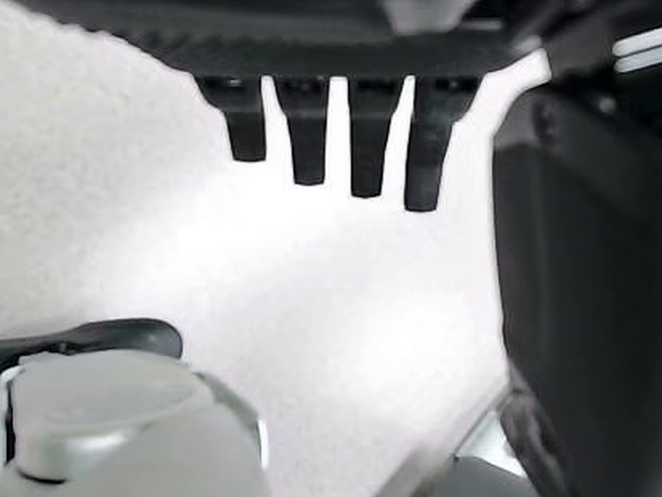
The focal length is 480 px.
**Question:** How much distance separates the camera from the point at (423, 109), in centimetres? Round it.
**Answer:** 11

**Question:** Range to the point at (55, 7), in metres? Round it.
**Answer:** 0.06

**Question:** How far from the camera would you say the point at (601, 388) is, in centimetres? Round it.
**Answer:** 6

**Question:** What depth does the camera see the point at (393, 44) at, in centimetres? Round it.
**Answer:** 7

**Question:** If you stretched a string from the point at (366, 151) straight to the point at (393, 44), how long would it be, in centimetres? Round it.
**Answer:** 7

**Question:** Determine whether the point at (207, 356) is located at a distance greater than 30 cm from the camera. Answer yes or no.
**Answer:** yes

